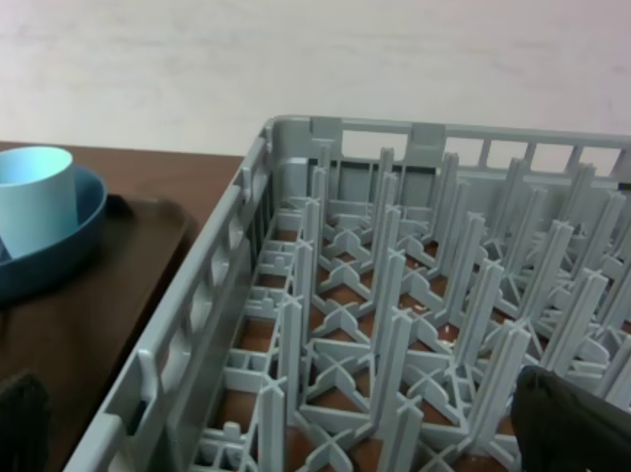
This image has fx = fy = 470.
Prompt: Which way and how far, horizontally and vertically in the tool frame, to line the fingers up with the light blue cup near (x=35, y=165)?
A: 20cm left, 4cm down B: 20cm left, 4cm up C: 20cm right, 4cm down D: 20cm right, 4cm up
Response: A

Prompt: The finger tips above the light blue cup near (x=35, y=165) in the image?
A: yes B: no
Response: B

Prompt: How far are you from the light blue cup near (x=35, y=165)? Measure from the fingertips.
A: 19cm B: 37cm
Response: B

